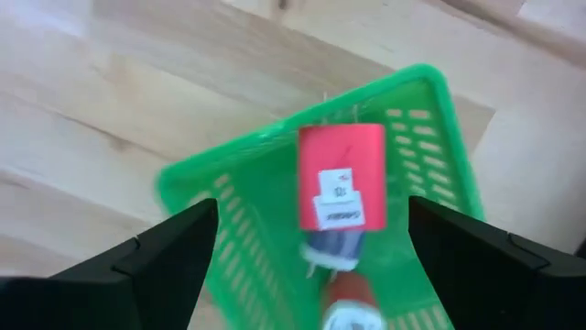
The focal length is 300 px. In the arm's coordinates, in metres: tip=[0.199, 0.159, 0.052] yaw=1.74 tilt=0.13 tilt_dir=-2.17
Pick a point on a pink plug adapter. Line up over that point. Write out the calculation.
Pink plug adapter: pixel (342, 182)
Going straight down, the gripper lands at: (319, 213)
Gap right in the image ~ 0.007 m
Gap up in the image ~ 0.012 m
Image right, in the arm's axes = (cos(yaw), sin(yaw)) = (cos(1.74), sin(1.74)) = (-0.168, 0.986)
Image up, in the arm's axes = (-sin(yaw), cos(yaw)) = (-0.986, -0.168)
Move = gap right * image right + gap up * image up = 0.007 * (-0.168, 0.986) + 0.012 * (-0.986, -0.168) = (-0.013, 0.005) m
New position = tip + move = (0.199, 0.159) + (-0.013, 0.005) = (0.186, 0.164) m
Length of the move = sqrt((-0.013)**2 + 0.005**2) = 0.014 m
Lined up already (within 0.02 m)? 0.014 < 0.02, so yes
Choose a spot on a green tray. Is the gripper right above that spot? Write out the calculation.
Green tray: pixel (243, 173)
Going straight down, the gripper lands at: (319, 213)
Gap right in the image ~ -0.044 m
Gap up in the image ~ -0.004 m
Image right, in the arm's axes = (cos(yaw), sin(yaw)) = (cos(1.74), sin(1.74)) = (-0.168, 0.986)
Image up, in the arm's axes = (-sin(yaw), cos(yaw)) = (-0.986, -0.168)
Move = gap right * image right + gap up * image up = -0.044 * (-0.168, 0.986) + (-0.004) * (-0.986, -0.168) = (0.011, -0.043) m
New position = tip + move = (0.199, 0.159) + (0.011, -0.043) = (0.210, 0.116) m
Length of the move = sqrt(0.011**2 + (-0.043)**2) = 0.044 m
Lined up (within 0.02 m)? 0.044 >= 0.02, so no
